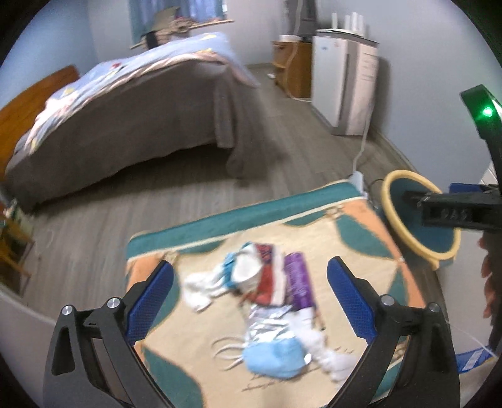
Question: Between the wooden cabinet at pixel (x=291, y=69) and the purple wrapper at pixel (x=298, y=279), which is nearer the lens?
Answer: The purple wrapper

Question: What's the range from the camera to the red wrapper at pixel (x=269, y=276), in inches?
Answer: 10.5 in

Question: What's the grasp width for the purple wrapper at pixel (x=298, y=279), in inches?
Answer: 1.3 in

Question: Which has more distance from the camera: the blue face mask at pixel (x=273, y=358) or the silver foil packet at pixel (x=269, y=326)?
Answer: The silver foil packet

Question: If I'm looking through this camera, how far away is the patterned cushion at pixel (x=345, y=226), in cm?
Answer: 33.1 cm

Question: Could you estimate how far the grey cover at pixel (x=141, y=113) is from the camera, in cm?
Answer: 58.4 cm

